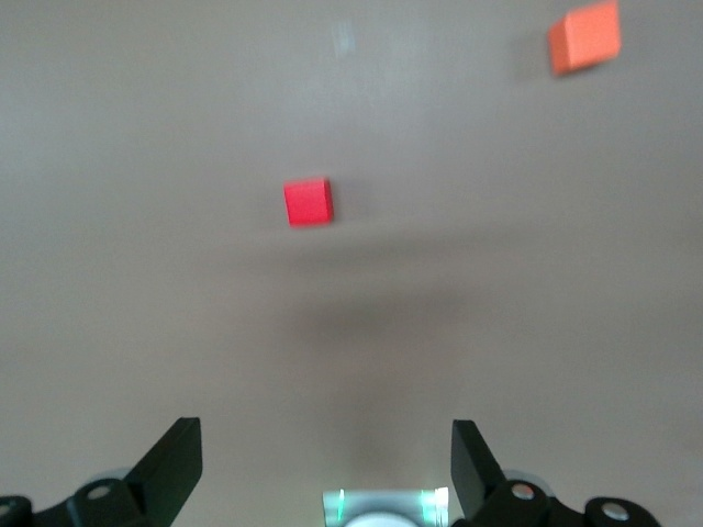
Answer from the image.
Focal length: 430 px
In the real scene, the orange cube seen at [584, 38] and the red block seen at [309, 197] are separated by 13.1in, point to point.
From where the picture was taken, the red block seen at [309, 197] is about 19.3in away.
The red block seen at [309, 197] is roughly 2.1in across.
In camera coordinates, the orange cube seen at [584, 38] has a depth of 17.1in.
